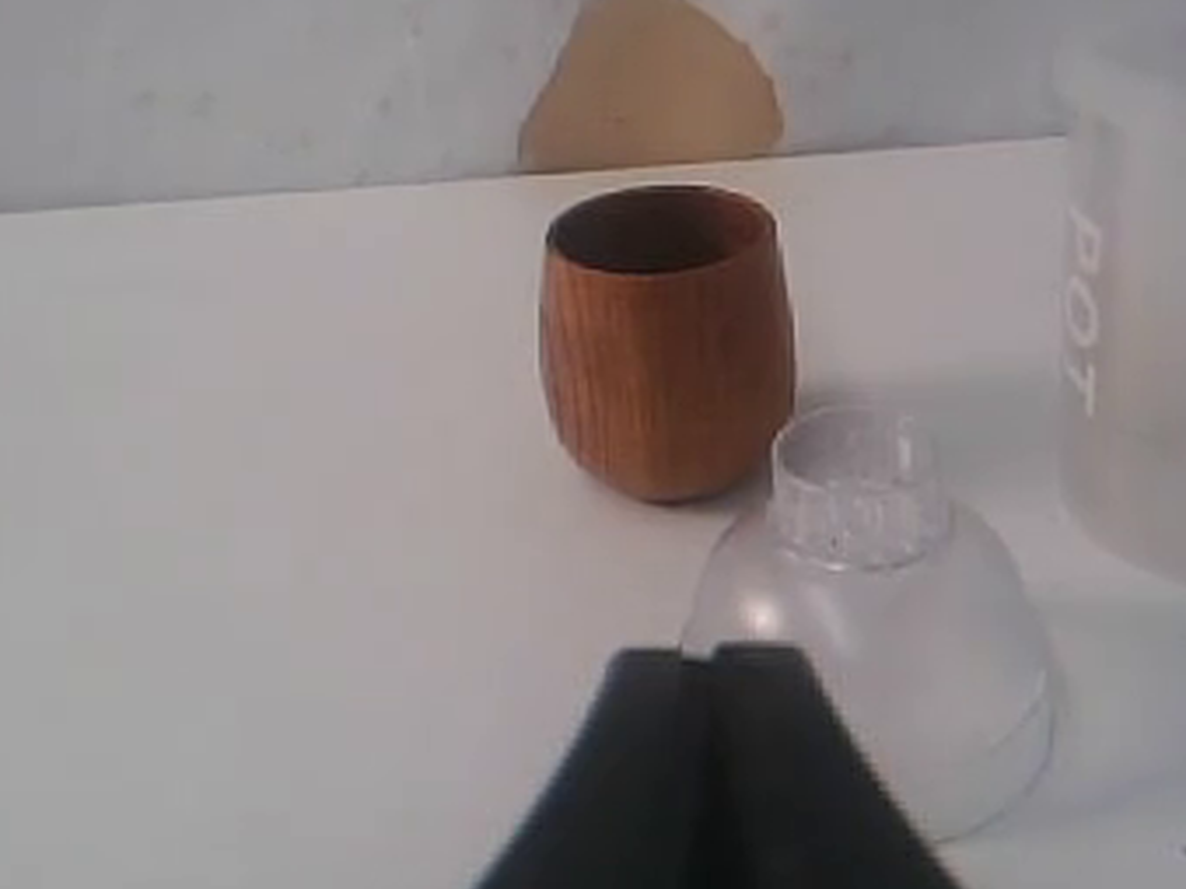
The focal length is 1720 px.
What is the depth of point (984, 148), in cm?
72.7
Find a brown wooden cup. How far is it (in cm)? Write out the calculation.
Location: (669, 376)
Edge pixels: (540, 343), (792, 343)
Apparent span = 792 - 540 = 252 px
True span ≈ 7.2 cm
Depth = focal length * true span / apparent span = 1720 * 7.2 / 252 = 49.1 cm
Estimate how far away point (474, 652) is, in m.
0.437
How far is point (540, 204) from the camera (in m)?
0.686
